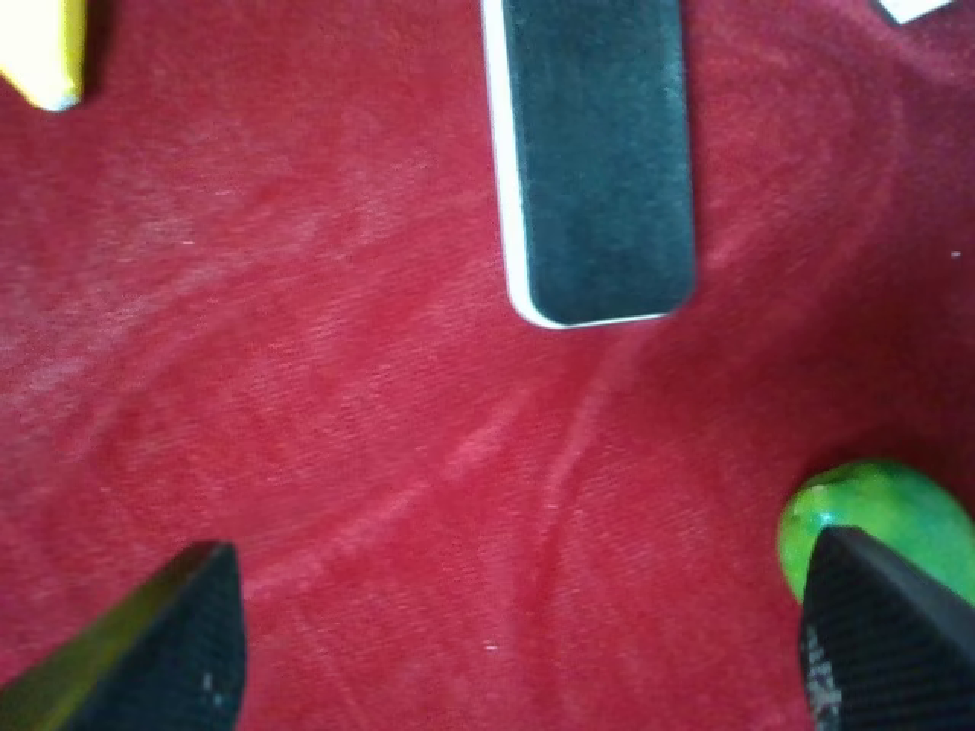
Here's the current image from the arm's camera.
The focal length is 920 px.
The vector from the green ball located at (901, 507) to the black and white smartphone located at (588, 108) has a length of 6.6 inches.
